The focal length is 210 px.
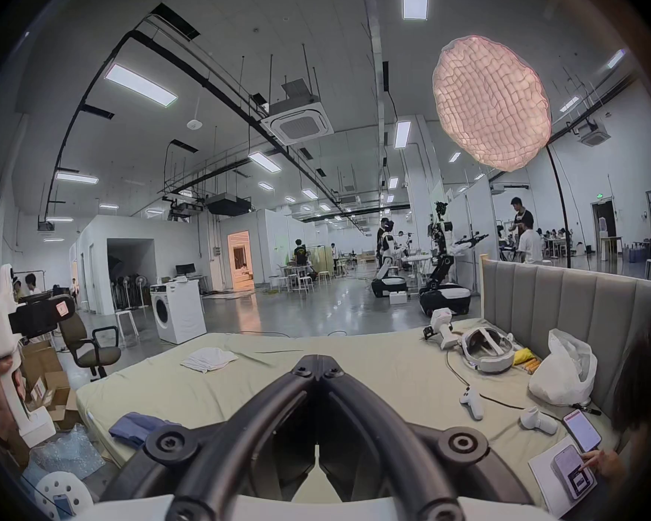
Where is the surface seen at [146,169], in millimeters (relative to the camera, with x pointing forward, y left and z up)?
(5629, 6791, 3550)

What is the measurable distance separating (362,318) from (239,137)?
20.752ft

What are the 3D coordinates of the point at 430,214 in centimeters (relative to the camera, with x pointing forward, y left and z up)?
(553.0, -302.4, 131.6)

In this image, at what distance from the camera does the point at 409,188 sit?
583.1cm

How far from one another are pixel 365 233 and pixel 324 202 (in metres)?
2.009

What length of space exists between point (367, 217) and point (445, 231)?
17.908ft

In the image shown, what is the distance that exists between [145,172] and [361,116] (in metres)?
8.163

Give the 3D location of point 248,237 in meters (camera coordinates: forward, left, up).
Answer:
(7.665, 2.931, 0.880)

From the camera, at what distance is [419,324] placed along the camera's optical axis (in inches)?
92.90

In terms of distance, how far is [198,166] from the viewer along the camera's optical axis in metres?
6.583

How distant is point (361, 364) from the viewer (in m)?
0.844

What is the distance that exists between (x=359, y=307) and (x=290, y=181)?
238.61 inches

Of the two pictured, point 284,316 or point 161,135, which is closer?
point 284,316

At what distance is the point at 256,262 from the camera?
300.05 inches

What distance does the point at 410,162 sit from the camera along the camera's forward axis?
5750 mm

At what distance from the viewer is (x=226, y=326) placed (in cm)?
318.3

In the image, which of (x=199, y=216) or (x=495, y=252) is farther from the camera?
(x=199, y=216)

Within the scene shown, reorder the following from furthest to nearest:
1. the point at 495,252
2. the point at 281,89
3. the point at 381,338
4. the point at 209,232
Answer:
the point at 209,232
the point at 281,89
the point at 495,252
the point at 381,338

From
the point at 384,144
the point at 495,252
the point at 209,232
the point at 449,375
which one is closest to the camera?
the point at 449,375

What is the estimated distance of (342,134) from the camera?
638.8 centimetres

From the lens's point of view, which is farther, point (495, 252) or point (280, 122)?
point (280, 122)

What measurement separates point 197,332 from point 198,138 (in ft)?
19.474

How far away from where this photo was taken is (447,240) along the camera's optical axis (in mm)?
2417
